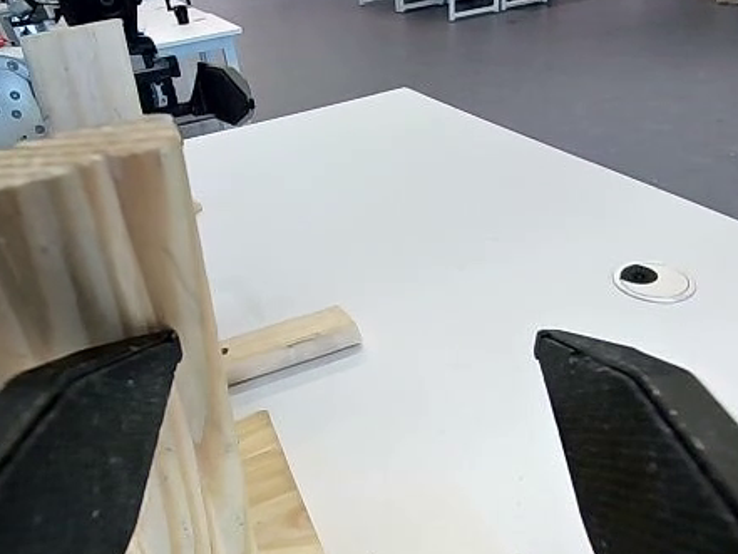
For point x=109, y=549 versus point x=158, y=270, closer to the camera is point x=109, y=549.
For point x=199, y=268 versus point x=121, y=523, closer to the camera is point x=121, y=523.
For point x=573, y=189 versus point x=91, y=551, closer to the camera is point x=91, y=551.
Point x=377, y=509 is at a depth of 24.8 cm.
The direct distance between point x=109, y=549 and point x=91, y=551 works out to 0.5 cm.
